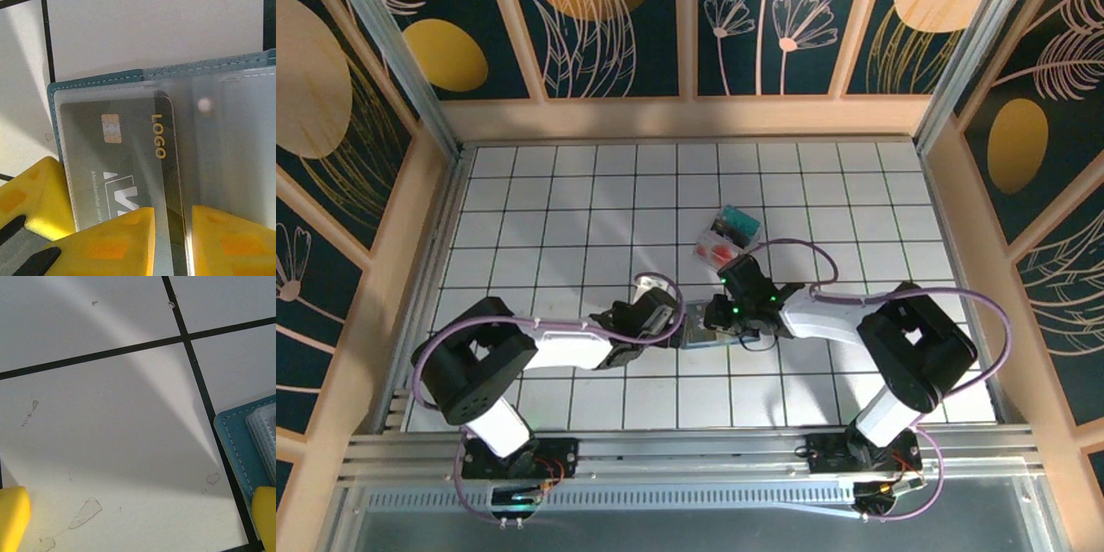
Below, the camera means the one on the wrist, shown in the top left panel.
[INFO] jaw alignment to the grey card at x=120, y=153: Left by 0.020 m / up by 0.016 m.
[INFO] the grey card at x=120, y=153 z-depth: 0.102 m.
